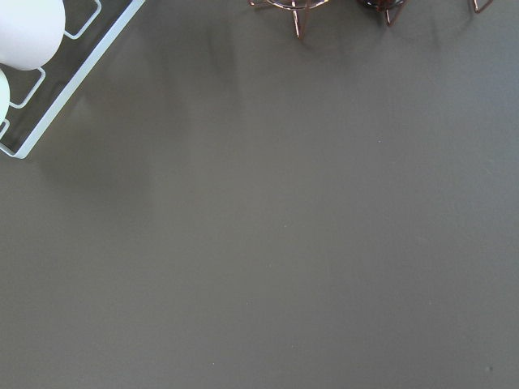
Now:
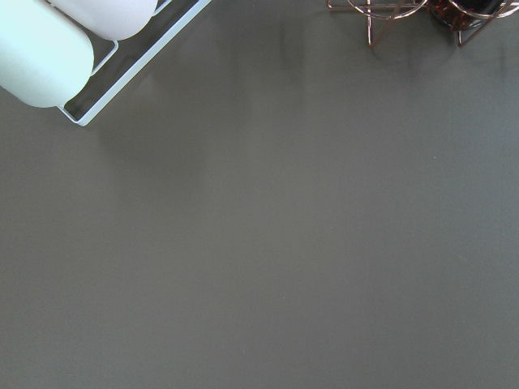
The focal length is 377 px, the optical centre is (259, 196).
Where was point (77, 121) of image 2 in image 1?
[14, 154]
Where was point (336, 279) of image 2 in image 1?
[296, 277]
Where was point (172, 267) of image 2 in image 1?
[130, 288]
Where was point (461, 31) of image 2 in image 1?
[387, 10]
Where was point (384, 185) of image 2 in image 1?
[332, 176]
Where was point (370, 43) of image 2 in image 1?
[298, 35]
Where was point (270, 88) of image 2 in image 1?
[205, 94]
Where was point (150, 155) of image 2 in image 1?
[93, 178]
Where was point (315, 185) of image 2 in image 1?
[262, 185]
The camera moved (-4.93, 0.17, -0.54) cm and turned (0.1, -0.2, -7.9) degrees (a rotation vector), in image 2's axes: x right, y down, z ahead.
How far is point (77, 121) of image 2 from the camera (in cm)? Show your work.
Same point in image 1: (14, 154)
Lens distortion: small
Corrected for the turn = (14, 154) rotated by (-0.1, 0.2, 7.9) degrees = (24, 122)
Parallax in x = 24 − 77 = -53 px
Pixels from centre = 24 − 259 = -235 px
Depth = (focal length × move right − pixels from centre × move ahead) ÷ parallax = (377 × (-4.93) − (-235) × (-0.54)) ÷ (-53) = (-1858.61 − 126.9) ÷ (-53) = -1985.51 ÷ (-53) = 37.5 cm
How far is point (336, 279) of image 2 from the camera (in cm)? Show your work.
Same point in image 1: (296, 277)
Lens distortion: small
Corrected for the turn = (296, 277) rotated by (-0.1, 0.2, 7.9) degrees = (286, 282)
Parallax in x = 286 − 336 = -50 px
Pixels from centre = 286 − 259 = 27 px
Depth = (focal length × move right − pixels from centre × move ahead) ÷ parallax = (377 × (-4.93) − 27 × (-0.54)) ÷ (-50) = (-1858.61 − (-14.58)) ÷ (-50) = -1844.03 ÷ (-50) = 36.9 cm
